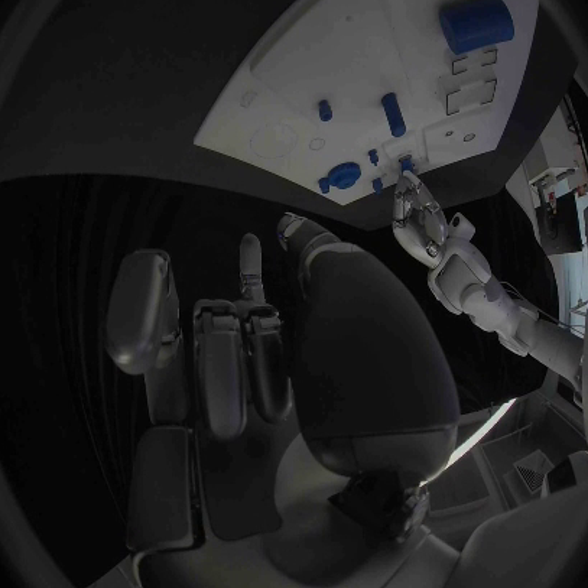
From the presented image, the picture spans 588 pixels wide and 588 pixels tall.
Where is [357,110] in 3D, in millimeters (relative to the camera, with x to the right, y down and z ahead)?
(70, -161, 168)

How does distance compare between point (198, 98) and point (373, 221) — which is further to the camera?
point (373, 221)

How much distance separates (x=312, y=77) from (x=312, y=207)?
35.4cm

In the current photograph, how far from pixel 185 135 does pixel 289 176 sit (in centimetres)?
18.2

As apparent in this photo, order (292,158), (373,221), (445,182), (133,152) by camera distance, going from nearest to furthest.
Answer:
(133,152)
(292,158)
(445,182)
(373,221)

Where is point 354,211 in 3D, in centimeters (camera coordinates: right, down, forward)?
(18.7, -20.1, 55.5)

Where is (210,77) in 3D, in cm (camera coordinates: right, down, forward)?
(-7.7, -15.7, 12.2)

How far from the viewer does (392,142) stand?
237 millimetres

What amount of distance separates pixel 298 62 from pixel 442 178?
0.463 meters

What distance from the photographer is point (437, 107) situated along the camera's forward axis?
0.165 meters

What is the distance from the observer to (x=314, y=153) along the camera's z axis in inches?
10.21

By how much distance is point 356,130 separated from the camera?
0.201 meters

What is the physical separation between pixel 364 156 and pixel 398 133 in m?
0.140

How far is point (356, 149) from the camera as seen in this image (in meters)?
0.260

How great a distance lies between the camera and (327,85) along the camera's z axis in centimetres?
13.6

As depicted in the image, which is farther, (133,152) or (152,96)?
(133,152)

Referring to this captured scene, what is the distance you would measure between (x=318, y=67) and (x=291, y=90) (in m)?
0.031

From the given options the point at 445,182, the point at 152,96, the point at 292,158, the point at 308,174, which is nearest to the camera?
the point at 152,96

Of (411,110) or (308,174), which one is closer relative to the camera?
(411,110)

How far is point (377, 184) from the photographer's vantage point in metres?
0.355

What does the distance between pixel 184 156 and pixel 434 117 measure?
1.150 ft

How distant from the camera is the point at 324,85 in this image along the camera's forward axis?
0.448ft

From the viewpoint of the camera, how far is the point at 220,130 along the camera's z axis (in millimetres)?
181
